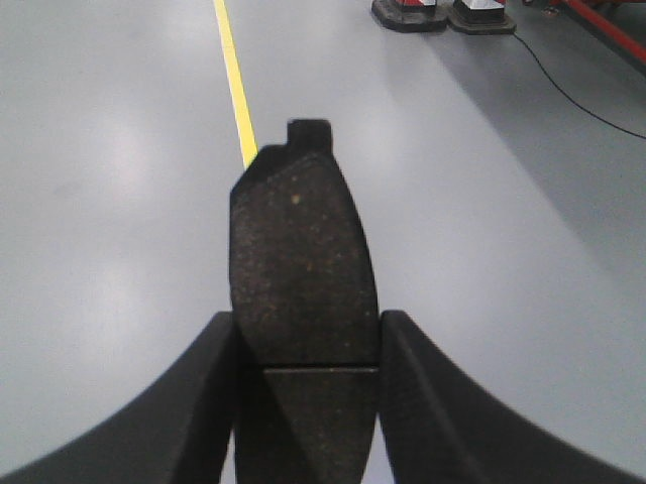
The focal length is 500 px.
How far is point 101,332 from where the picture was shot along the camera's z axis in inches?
49.41

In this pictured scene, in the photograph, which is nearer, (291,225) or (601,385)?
(291,225)

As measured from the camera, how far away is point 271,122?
6.453 feet

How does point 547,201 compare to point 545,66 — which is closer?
point 547,201

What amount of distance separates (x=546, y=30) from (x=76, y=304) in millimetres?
2777

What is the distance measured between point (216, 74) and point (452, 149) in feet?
3.492

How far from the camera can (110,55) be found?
2245 millimetres

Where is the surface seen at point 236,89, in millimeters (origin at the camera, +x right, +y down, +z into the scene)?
(-247, -453, 1706)

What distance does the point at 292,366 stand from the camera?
120 millimetres

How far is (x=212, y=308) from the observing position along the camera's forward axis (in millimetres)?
1323

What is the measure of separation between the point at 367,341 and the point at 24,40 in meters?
2.672

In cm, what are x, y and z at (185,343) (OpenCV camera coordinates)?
(-30.7, 30.4, 124.1)

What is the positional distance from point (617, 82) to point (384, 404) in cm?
285.2

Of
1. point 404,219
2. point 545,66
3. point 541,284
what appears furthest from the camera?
point 545,66

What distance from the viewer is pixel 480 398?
0.086m

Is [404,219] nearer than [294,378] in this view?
No

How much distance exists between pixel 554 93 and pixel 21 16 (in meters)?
2.586

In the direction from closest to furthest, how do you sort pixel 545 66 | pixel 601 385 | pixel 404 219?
pixel 601 385 → pixel 404 219 → pixel 545 66

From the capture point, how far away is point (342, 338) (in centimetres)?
12.0

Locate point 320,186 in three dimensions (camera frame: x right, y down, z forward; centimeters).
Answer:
(0.3, -0.9, 12.3)

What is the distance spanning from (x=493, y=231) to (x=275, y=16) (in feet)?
5.677

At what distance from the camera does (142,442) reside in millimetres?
74

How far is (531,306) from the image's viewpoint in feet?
4.657
